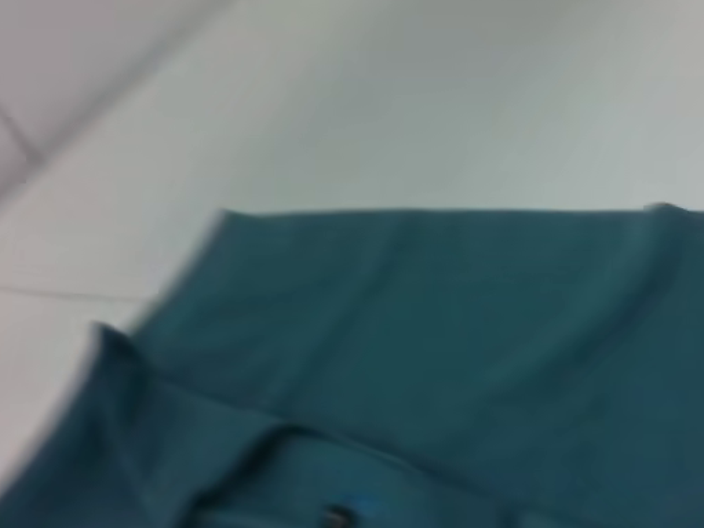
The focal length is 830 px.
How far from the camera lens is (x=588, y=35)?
2.255 feet

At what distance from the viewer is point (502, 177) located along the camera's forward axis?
22.84 inches

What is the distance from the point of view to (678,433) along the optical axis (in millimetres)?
365

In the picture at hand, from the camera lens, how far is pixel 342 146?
70.7 cm

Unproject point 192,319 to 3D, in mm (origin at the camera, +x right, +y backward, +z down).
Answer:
(-111, -587, 38)

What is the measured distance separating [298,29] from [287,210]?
36.8 centimetres

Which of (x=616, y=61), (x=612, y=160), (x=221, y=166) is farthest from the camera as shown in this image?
(x=221, y=166)

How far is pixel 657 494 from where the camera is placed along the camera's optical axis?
346 millimetres

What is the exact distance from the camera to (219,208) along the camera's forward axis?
71.0cm

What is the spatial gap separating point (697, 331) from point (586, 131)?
0.220 metres

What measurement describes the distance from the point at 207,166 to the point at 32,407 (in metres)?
0.282

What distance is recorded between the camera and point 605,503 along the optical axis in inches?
13.86

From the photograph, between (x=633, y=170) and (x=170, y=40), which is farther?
(x=170, y=40)

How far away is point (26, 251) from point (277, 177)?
0.264 metres

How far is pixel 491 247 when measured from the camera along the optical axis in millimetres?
518

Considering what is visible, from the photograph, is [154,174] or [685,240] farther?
[154,174]

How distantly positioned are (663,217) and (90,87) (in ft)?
2.582

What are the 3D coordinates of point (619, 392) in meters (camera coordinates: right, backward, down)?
(0.127, -0.394, 0.061)

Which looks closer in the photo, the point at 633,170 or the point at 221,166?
the point at 633,170

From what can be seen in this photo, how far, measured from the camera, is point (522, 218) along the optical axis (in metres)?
0.529

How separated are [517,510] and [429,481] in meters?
0.045

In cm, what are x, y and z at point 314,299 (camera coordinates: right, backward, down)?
(-2.4, -54.8, 2.4)

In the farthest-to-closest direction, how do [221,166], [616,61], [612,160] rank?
[221,166] → [616,61] → [612,160]
